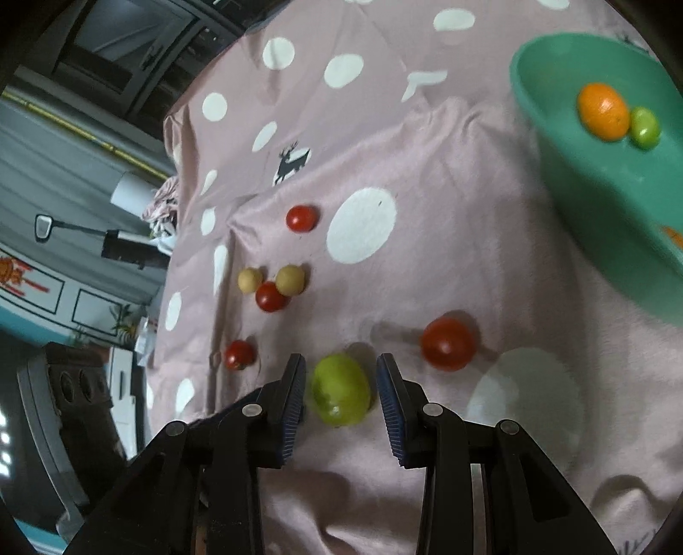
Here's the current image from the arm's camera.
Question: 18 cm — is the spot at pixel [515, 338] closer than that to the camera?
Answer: yes

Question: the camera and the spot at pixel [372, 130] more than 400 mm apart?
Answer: no

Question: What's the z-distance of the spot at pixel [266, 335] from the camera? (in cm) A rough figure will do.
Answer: Estimated at 23 cm.

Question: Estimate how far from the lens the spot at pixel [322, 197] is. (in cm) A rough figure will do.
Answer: The depth is 24 cm.

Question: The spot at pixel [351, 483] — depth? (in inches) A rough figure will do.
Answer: Estimated at 5 in.

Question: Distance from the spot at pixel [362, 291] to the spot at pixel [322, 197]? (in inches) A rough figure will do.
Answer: I get 4 in.

